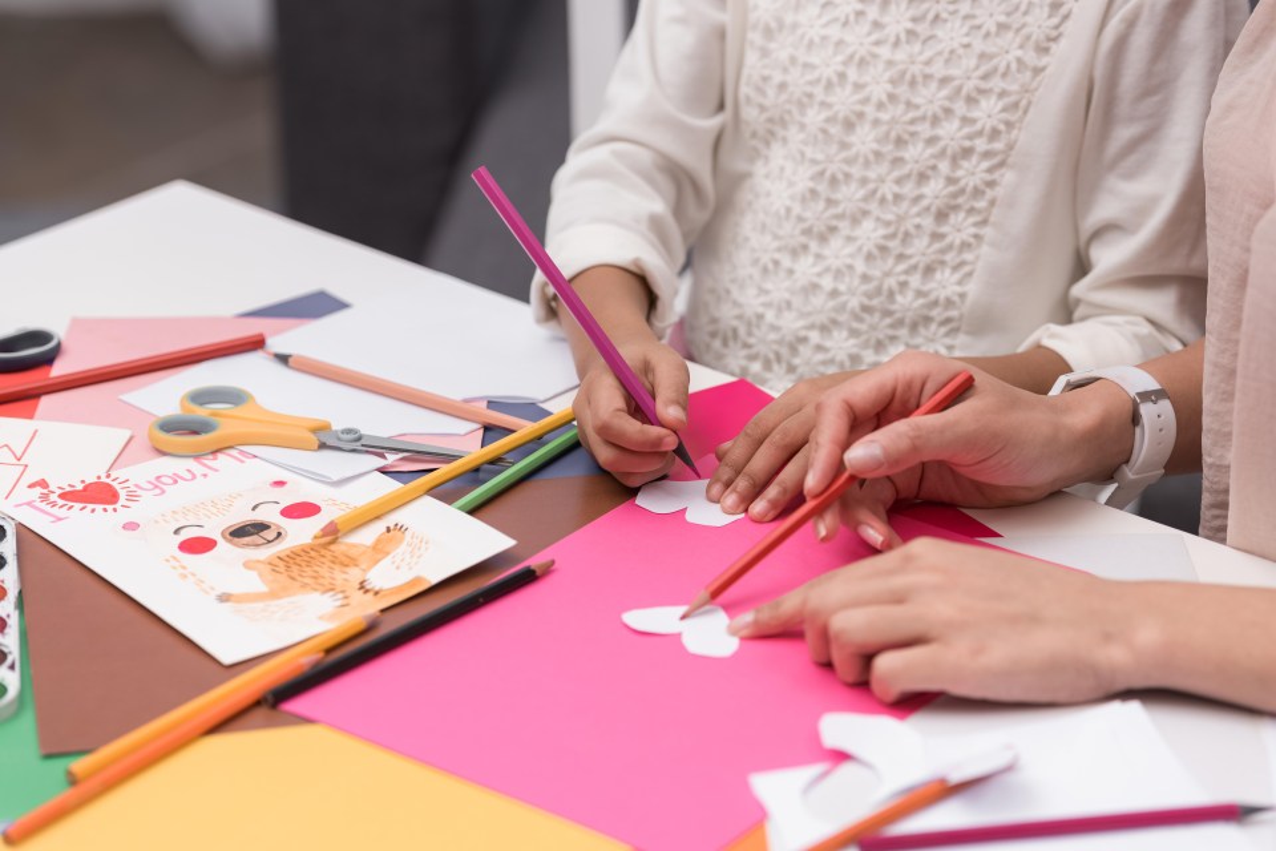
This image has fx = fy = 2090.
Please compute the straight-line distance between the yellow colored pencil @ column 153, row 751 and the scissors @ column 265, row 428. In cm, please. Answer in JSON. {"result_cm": 22.4}
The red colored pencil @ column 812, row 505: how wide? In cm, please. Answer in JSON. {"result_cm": 0.7}
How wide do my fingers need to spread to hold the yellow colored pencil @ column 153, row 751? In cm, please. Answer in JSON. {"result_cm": 0.8}
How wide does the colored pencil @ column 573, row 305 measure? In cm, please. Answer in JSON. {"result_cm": 0.7}
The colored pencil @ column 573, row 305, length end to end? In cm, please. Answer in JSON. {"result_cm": 16.5}
